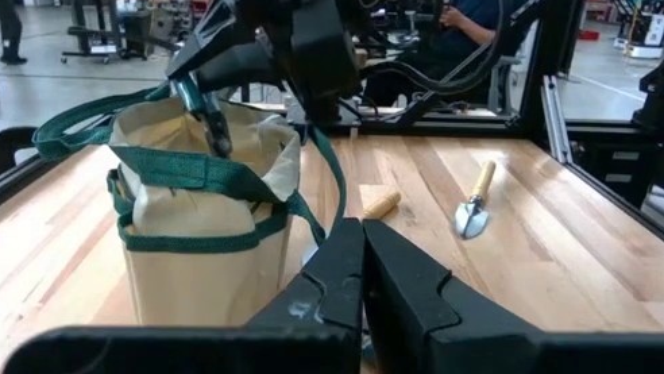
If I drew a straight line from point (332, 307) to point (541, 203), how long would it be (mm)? 565 millimetres
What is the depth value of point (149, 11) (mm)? 3549 millimetres
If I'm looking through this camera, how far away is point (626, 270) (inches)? 17.4 inches
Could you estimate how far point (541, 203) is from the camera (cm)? 56.2 centimetres
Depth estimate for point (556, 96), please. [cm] 71.0 centimetres
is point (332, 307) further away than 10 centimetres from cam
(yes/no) no
